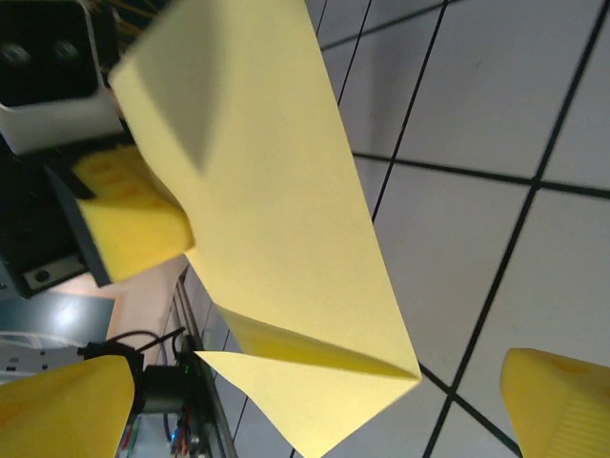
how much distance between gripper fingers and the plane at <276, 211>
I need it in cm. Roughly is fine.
4
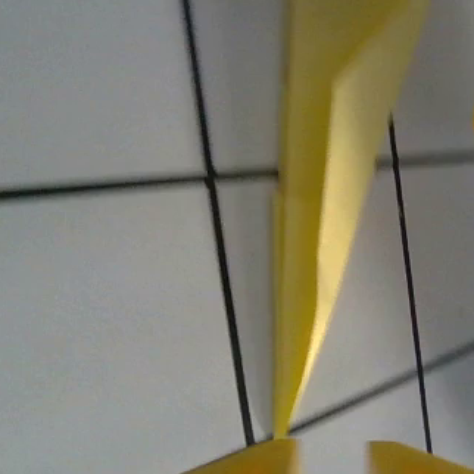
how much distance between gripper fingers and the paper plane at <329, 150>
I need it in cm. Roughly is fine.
16
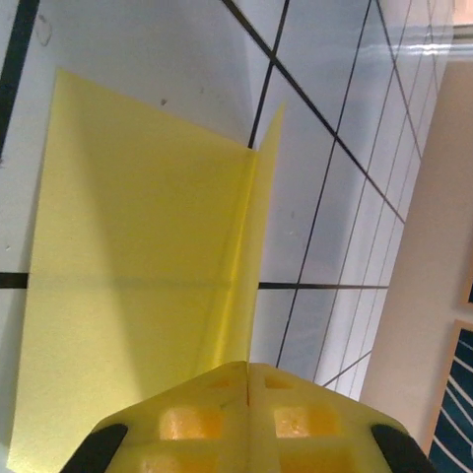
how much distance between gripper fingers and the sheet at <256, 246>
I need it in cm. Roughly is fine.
8
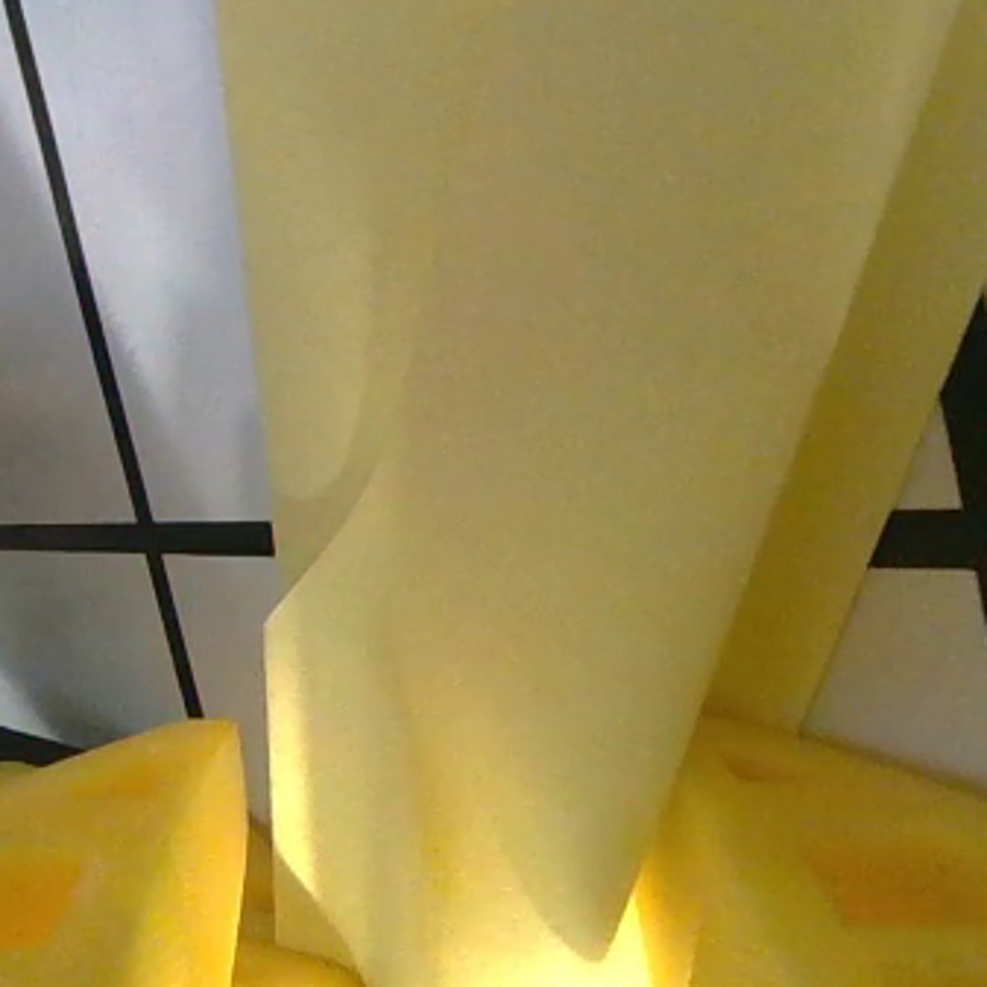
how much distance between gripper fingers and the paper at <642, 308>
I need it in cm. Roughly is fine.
4
